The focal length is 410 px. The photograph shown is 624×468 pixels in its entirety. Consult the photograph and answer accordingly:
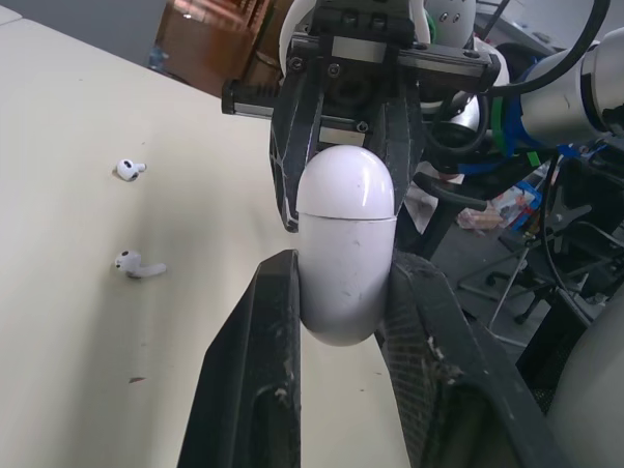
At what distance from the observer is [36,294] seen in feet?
0.689

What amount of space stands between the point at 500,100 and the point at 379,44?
0.200 meters

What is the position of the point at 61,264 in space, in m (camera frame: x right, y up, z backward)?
(-0.144, -0.018, -0.231)

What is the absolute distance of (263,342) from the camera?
6.6cm

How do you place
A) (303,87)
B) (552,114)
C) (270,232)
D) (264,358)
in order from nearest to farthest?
(264,358) < (303,87) < (552,114) < (270,232)

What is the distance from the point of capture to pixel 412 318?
0.071 m

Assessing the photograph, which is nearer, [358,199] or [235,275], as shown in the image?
[358,199]

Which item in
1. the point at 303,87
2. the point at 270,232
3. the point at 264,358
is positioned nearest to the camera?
the point at 264,358

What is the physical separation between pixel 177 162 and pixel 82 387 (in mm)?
246

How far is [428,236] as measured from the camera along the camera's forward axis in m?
0.998

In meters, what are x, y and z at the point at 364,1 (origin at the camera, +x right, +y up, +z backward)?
(0.019, 0.084, -0.145)

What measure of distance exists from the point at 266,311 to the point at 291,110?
0.083 meters

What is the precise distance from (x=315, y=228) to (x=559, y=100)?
0.267 metres

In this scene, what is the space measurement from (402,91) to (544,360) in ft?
1.550

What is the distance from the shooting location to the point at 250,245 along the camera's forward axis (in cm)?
33.4

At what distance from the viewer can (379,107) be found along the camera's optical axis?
0.494 feet

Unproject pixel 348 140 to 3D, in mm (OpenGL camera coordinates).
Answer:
(15, 38, -163)

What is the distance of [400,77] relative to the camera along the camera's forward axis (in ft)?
0.484

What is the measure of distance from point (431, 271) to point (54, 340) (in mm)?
193

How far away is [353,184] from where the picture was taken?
8.2 centimetres

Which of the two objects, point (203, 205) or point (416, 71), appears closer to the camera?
point (416, 71)

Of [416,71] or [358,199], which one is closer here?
[358,199]

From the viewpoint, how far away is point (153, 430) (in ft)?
0.609
